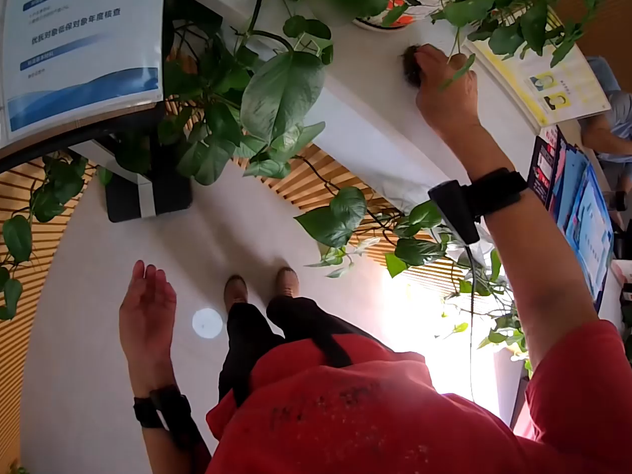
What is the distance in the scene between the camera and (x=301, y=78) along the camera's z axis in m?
0.25

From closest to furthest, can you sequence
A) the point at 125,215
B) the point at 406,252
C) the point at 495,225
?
the point at 495,225 → the point at 406,252 → the point at 125,215

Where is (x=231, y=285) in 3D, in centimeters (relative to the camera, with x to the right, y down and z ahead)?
(-31.2, 18.0, 110.4)

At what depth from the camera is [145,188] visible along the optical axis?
1.00 m

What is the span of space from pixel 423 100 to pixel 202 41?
0.34m

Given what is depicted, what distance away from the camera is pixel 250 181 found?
1145 mm

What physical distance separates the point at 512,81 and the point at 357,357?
0.47 m

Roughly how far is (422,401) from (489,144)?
0.24 meters

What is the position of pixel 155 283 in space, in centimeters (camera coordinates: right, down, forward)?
(-21.0, 6.1, 36.0)

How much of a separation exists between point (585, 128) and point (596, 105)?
0.76m

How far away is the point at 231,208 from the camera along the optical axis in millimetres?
1145

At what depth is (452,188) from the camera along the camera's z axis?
288 mm

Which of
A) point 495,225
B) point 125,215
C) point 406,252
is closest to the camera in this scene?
point 495,225

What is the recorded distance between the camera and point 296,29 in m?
0.21

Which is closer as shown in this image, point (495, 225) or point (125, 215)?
point (495, 225)

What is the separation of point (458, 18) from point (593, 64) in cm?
142.2

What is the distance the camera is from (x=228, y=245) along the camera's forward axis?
46.00 inches

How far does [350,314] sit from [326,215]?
77.0 cm

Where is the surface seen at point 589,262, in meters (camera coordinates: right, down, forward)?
(0.538, 0.060, 0.433)

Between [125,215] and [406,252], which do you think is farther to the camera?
[125,215]

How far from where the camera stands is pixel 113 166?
897 millimetres

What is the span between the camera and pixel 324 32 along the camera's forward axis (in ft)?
0.80
